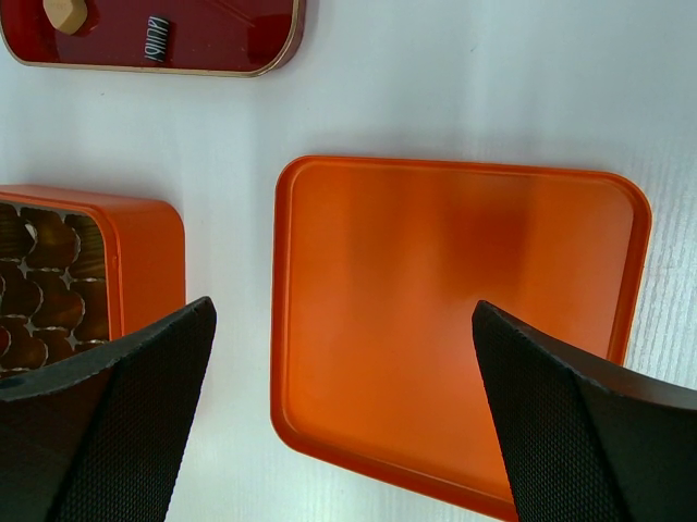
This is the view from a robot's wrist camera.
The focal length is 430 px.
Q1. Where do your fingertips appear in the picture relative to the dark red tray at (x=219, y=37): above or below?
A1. below

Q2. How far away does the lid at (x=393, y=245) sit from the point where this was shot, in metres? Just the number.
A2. 0.233

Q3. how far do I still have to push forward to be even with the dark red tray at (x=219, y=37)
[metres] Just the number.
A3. 0.181

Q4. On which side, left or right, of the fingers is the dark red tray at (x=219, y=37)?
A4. left

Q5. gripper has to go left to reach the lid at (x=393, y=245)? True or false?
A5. false

